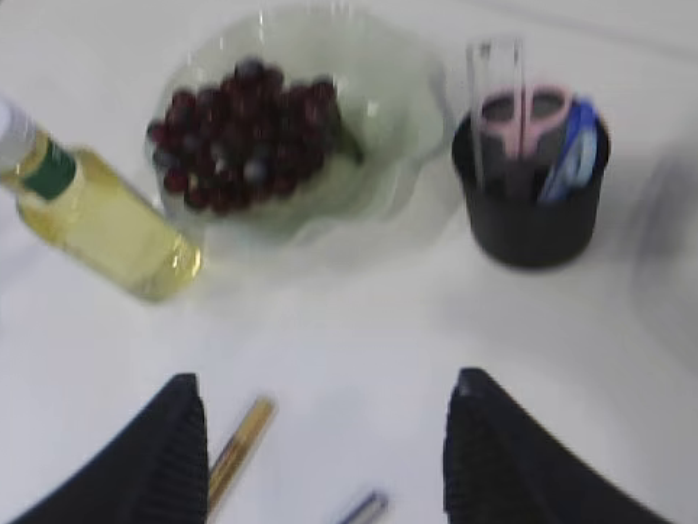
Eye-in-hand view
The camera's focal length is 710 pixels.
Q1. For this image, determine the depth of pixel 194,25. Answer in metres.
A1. 0.644

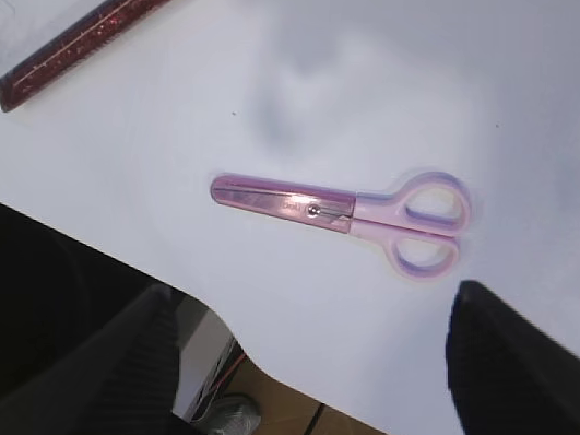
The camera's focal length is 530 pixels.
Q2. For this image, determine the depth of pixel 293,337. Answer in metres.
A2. 0.289

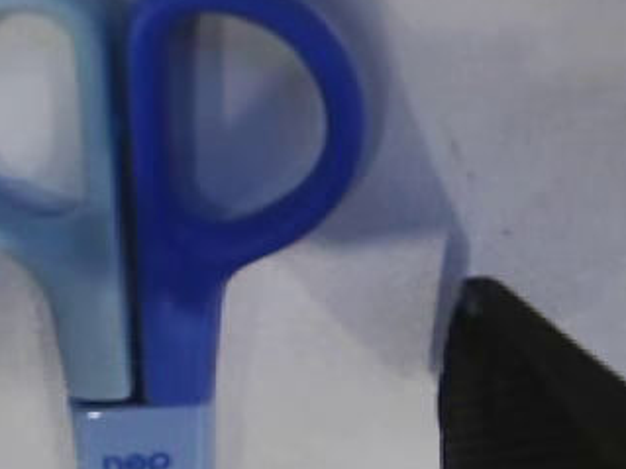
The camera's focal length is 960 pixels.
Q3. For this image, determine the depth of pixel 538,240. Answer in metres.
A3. 0.121

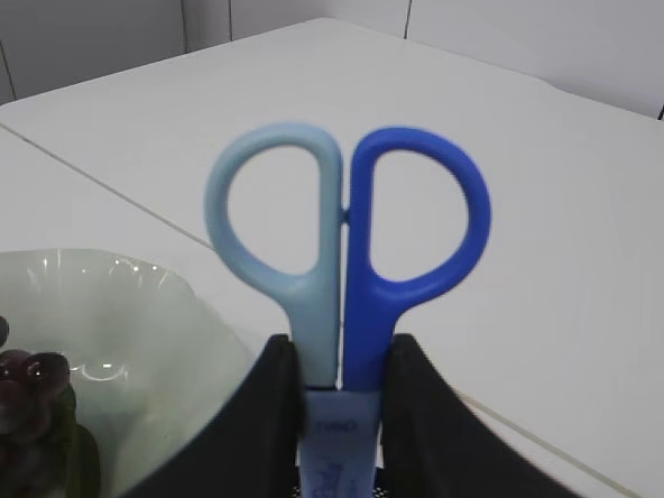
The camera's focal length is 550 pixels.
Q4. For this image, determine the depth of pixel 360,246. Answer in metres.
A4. 0.101

